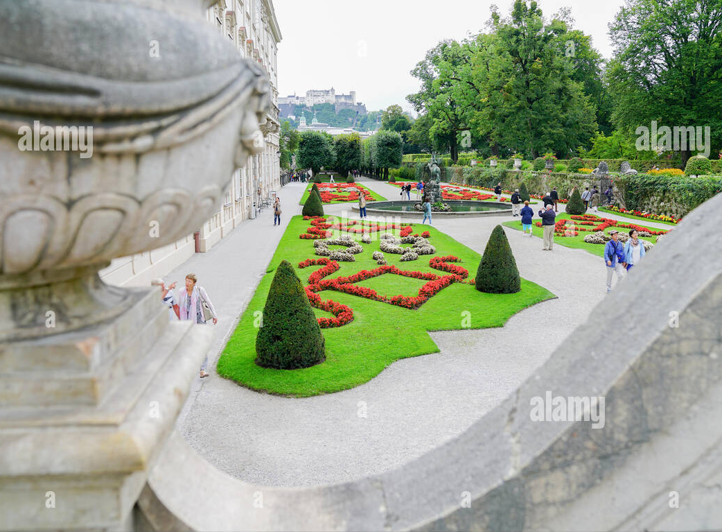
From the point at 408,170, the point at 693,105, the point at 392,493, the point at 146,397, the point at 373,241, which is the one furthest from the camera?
the point at 408,170

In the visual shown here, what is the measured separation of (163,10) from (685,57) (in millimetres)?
42904

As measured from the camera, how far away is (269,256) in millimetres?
18901

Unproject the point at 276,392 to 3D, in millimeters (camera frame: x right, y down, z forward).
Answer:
(-1233, 1856, 7900)

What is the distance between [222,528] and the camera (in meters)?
1.68

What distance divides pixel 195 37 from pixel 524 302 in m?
12.1

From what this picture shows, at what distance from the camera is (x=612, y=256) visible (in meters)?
12.7

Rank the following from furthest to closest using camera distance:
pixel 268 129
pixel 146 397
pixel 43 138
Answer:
1. pixel 268 129
2. pixel 146 397
3. pixel 43 138

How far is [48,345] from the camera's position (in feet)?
4.42

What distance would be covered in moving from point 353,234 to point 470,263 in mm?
6491

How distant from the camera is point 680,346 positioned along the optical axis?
1501 millimetres

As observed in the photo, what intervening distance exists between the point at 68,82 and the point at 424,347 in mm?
8924

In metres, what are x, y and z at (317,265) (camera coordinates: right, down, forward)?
(-1.31, -0.02, 16.05)

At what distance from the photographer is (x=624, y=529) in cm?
155

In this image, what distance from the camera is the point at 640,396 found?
1.51m

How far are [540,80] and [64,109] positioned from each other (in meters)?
49.4

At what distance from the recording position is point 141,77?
121 cm

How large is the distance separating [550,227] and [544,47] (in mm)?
32791

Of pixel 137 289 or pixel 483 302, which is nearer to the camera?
pixel 137 289

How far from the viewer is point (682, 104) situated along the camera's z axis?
121 feet

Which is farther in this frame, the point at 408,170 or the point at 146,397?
the point at 408,170

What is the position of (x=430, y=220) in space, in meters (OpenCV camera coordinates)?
(3.49, -2.29, 26.91)
